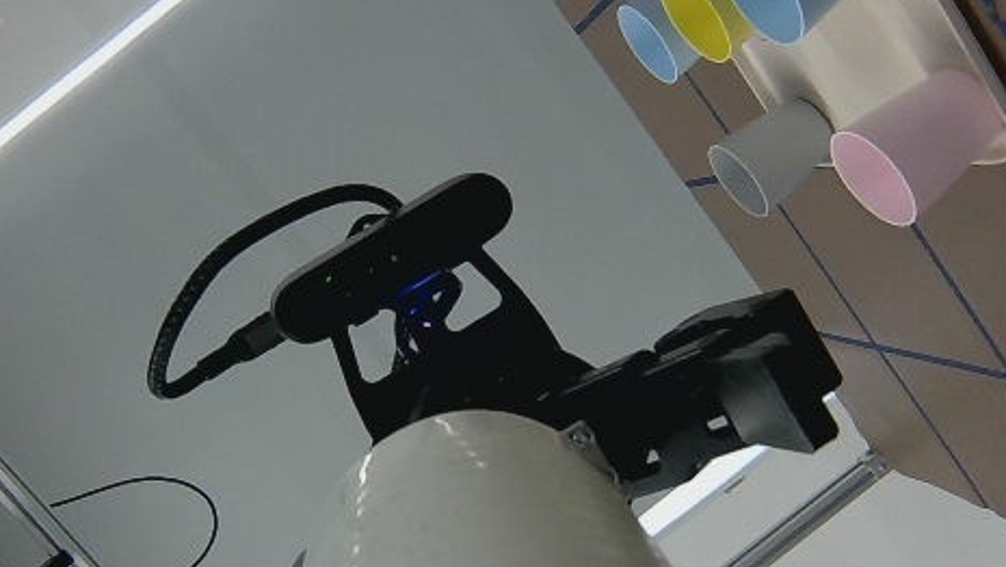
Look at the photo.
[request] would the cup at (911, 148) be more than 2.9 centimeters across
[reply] yes
